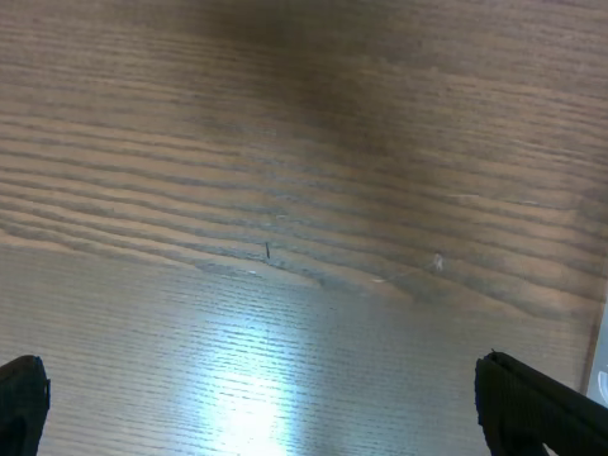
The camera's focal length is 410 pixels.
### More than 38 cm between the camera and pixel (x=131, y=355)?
nope

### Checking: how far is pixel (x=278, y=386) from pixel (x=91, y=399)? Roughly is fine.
about 13 cm

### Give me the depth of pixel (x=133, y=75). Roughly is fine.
about 25 cm

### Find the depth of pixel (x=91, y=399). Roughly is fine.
about 27 cm

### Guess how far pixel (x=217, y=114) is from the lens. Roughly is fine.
about 25 cm

